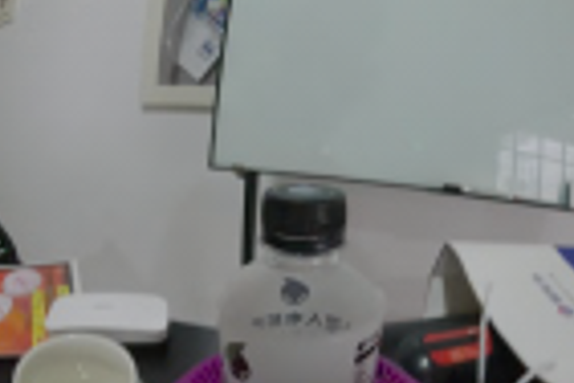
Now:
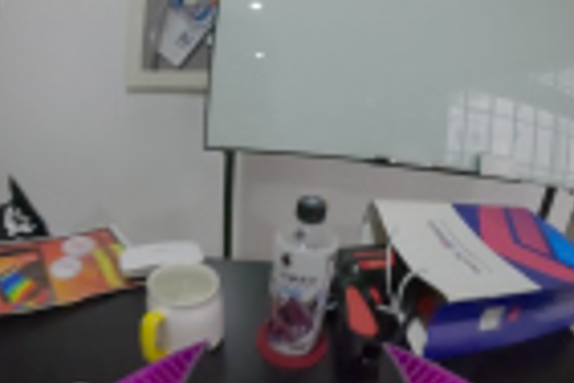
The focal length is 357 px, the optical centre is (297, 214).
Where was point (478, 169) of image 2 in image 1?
[567, 201]
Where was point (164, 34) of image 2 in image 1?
[184, 43]
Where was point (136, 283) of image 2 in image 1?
hidden
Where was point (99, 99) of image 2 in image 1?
[111, 118]
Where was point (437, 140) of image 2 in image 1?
[520, 163]
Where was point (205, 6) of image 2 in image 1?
[226, 8]
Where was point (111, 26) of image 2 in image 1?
[127, 35]
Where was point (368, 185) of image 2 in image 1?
[425, 228]
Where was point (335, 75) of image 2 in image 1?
[387, 71]
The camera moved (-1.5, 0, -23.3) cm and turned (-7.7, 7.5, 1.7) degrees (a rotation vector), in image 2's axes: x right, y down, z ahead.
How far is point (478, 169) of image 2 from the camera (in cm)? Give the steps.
In image 1: (567, 201)
Lens distortion: too large to triangulate
Depth by eye ≈ 85.8 cm
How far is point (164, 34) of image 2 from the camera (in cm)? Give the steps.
In image 1: (184, 43)
Lens distortion: too large to triangulate
Depth by eye ≈ 102.9 cm
